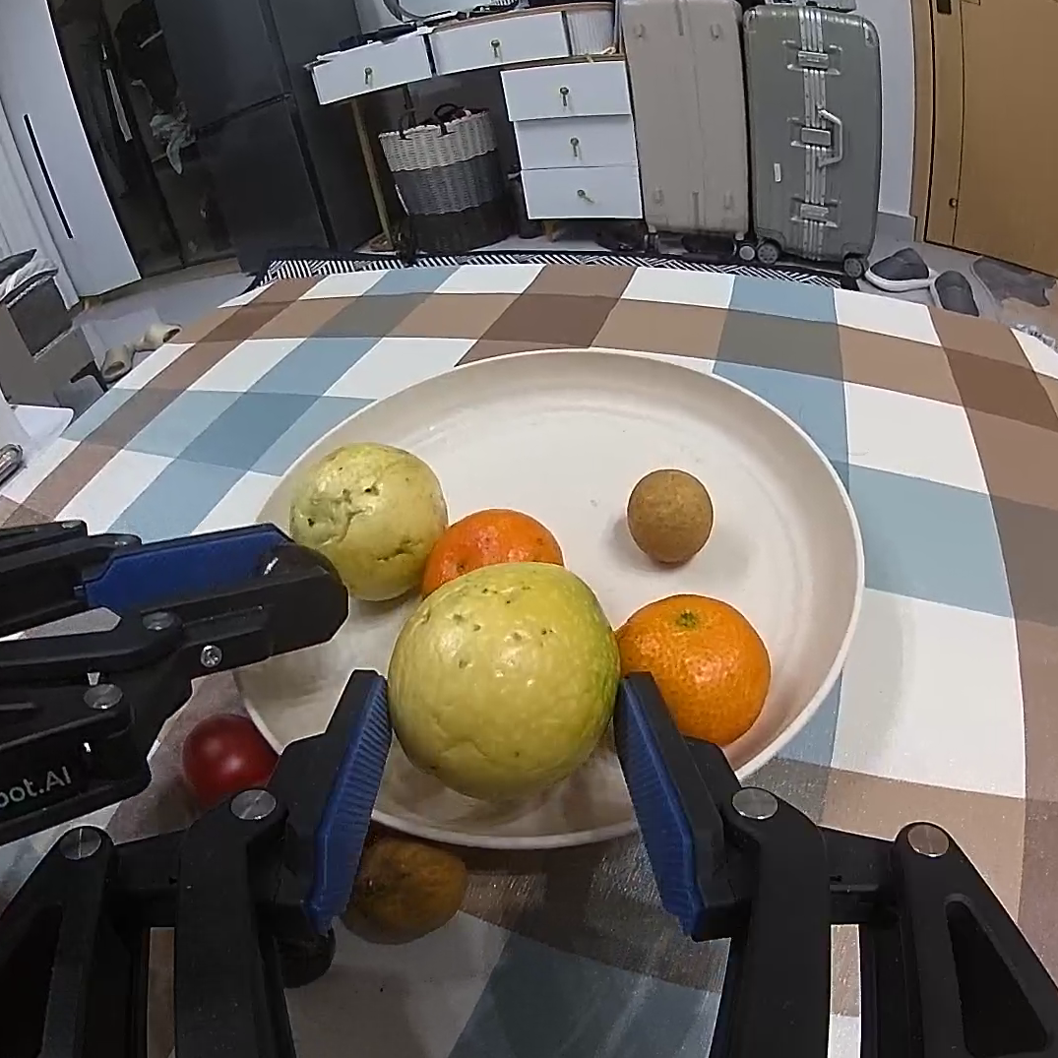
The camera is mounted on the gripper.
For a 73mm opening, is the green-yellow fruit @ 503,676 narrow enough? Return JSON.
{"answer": true}
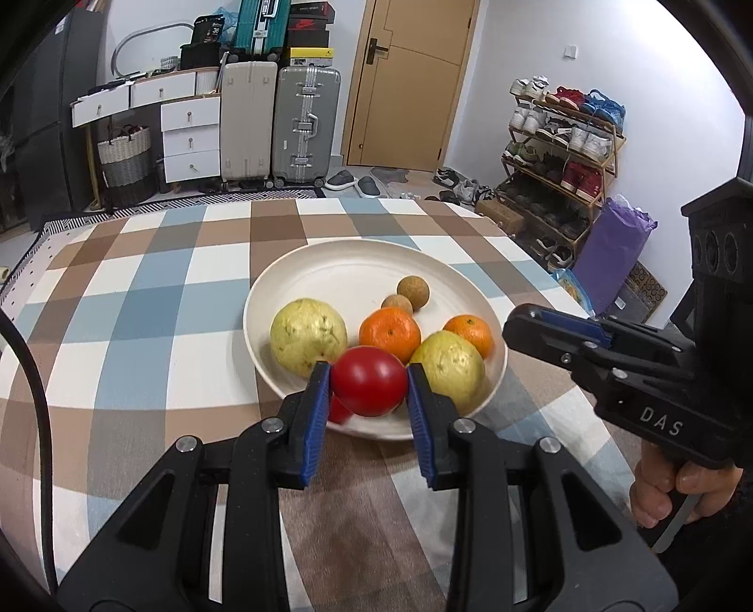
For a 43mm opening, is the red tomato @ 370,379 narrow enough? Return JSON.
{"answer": true}
